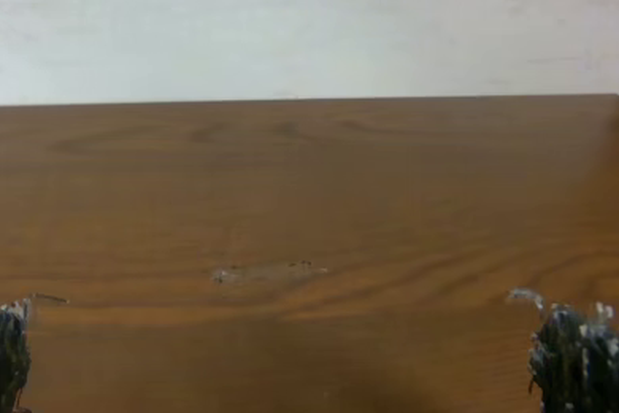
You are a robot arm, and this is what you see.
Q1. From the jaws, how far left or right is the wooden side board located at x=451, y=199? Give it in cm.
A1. Right by 16.0 centimeters

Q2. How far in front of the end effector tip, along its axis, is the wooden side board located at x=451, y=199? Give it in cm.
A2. 33.7 centimeters

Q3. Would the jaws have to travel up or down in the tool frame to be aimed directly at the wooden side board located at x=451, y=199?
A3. Down

